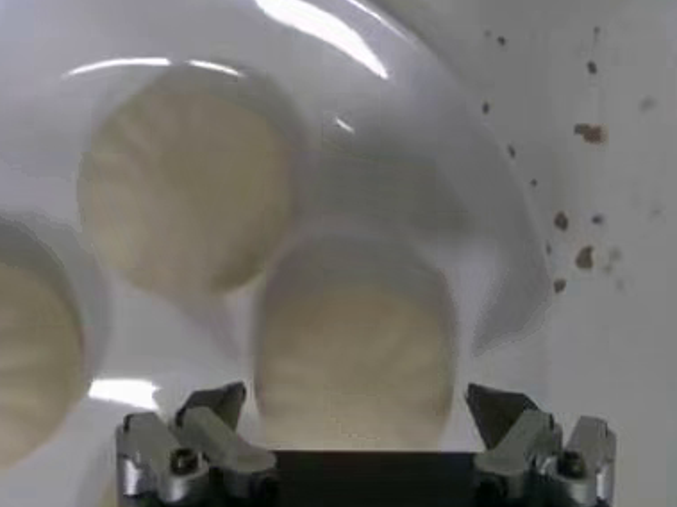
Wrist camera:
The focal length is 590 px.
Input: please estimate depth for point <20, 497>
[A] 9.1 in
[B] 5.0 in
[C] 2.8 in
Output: [A]
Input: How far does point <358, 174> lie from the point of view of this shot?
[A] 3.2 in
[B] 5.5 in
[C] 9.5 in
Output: [C]
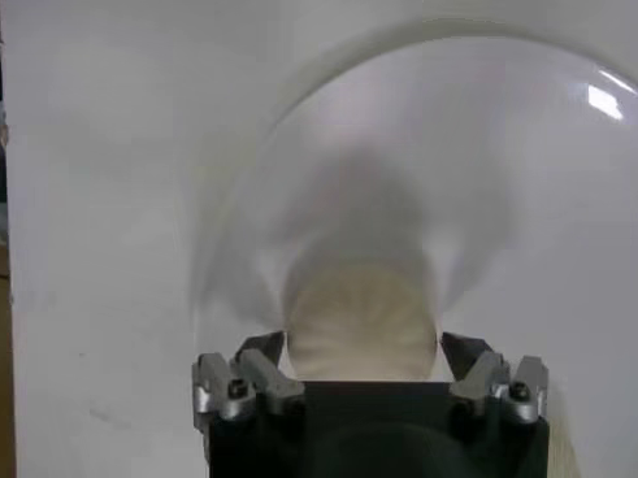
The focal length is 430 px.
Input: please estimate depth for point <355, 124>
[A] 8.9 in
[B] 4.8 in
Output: [A]
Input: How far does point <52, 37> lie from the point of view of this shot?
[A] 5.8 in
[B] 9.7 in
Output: [B]
